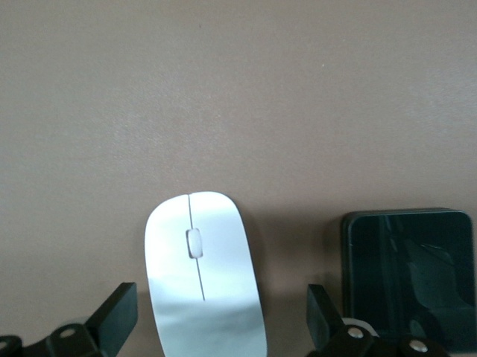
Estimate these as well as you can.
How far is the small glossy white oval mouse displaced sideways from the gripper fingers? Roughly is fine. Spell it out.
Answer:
one centimetre left
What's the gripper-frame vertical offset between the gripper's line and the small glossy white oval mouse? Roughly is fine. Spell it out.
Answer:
one centimetre up
